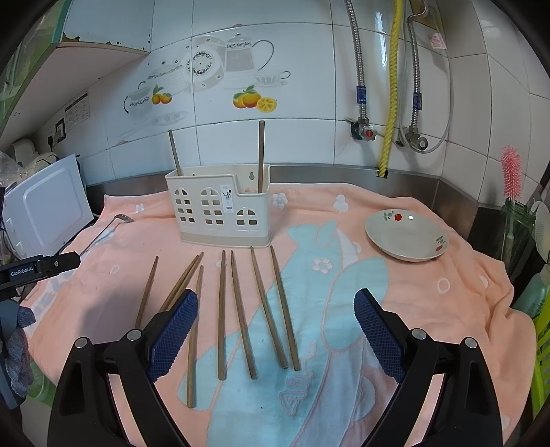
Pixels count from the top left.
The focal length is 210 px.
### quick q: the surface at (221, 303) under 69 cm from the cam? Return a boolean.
True

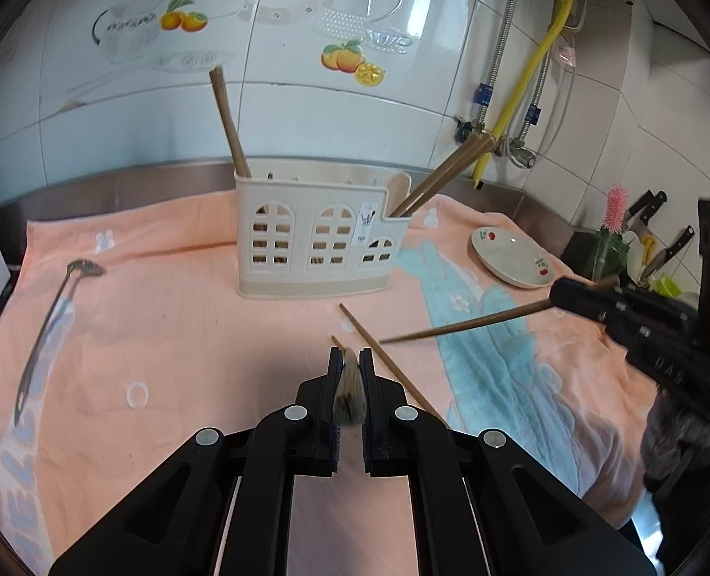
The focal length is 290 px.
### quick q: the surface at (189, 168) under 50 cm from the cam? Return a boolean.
True

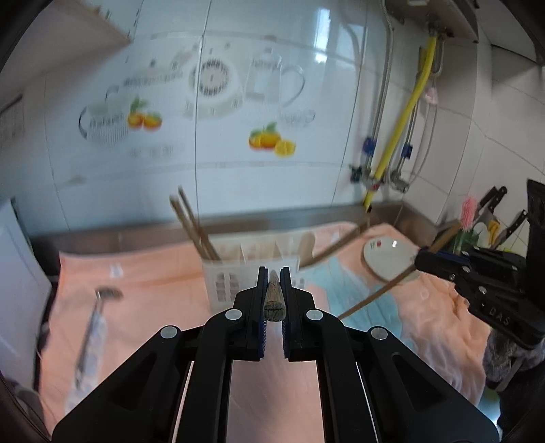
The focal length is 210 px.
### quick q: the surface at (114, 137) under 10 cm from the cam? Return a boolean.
False

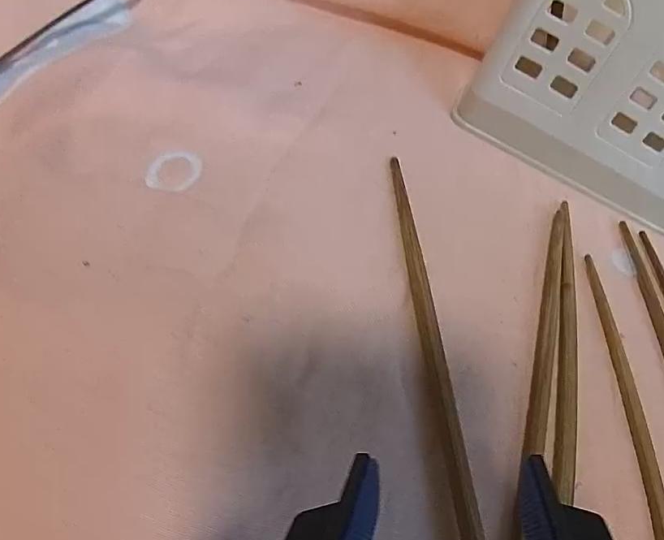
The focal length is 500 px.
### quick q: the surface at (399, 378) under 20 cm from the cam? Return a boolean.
True

